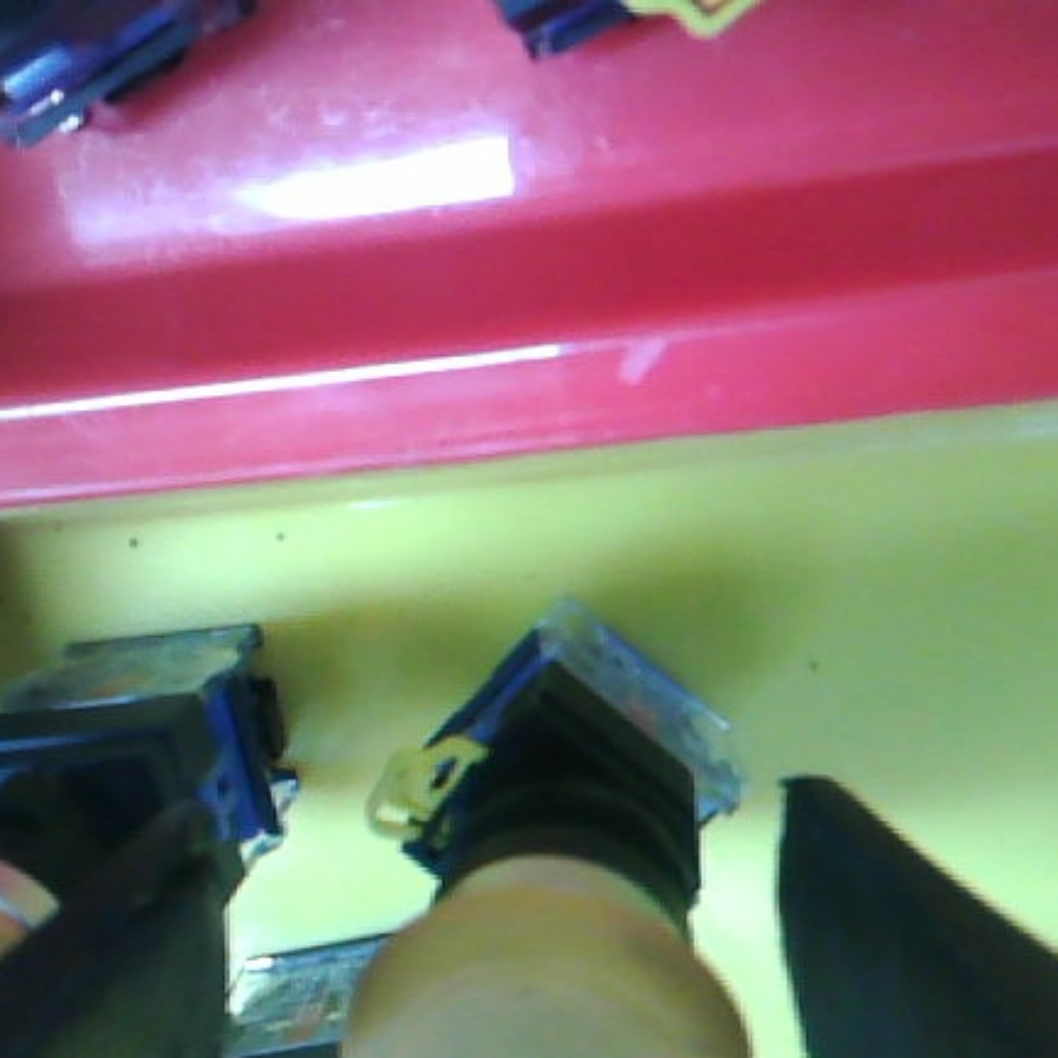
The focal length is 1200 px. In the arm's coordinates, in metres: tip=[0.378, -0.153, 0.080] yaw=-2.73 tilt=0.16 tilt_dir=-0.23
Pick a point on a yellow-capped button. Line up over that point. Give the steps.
Yellow-capped button: at (550, 990)
Going straight down, the gripper lands at: (518, 888)
Error right in the image ≈ 0.004 m
Error up in the image ≈ -0.003 m
Image right, in the arm's axes = (cos(yaw), sin(yaw)) = (cos(-2.73), sin(-2.73)) = (-0.916, -0.400)
Image up, in the arm's axes = (-sin(yaw), cos(yaw)) = (0.400, -0.916)
Move = error right * image right + error up * image up = 0.004 * (-0.916, -0.400) + (-0.003) * (0.400, -0.916) = (-0.005, 0.001) m
Goal = tip + move = (0.378, -0.153) + (-0.005, 0.001) = (0.373, -0.152) m
Length of the move = sqrt((-0.005)^2 + 0.001^2) = 0.005 m
Lined up before the move (within 0.02 m)? 0.005 < 0.02, so yes
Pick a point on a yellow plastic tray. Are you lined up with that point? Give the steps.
Yellow plastic tray: at (985, 636)
Going straight down, the gripper lands at: (518, 888)
Error right in the image ≈ 0.058 m
Error up in the image ≈ 0.005 m
Image right, in the arm's axes = (cos(yaw), sin(yaw)) = (cos(-2.73), sin(-2.73)) = (-0.916, -0.400)
Image up, in the arm's axes = (-sin(yaw), cos(yaw)) = (0.400, -0.916)
Move = error right * image right + error up * image up = 0.058 * (-0.916, -0.400) + 0.005 * (0.400, -0.916) = (-0.051, -0.028) m
Goal = tip + move = (0.378, -0.153) + (-0.051, -0.028) = (0.327, -0.181) m
Length of the move = sqrt((-0.051)^2 + (-0.028)^2) = 0.058 m
Lined up (within 0.02 m)? 0.058 >= 0.02, so no
